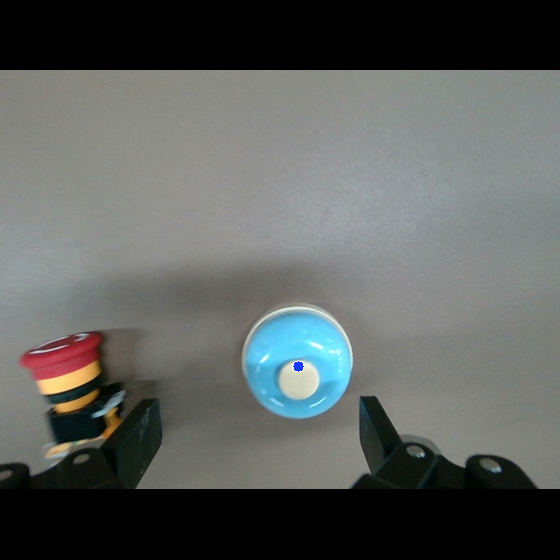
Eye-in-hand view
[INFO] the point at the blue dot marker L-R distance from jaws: right 1.9 centimetres
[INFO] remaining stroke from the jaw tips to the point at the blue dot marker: 0.5 centimetres
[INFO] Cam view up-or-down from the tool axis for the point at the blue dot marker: up
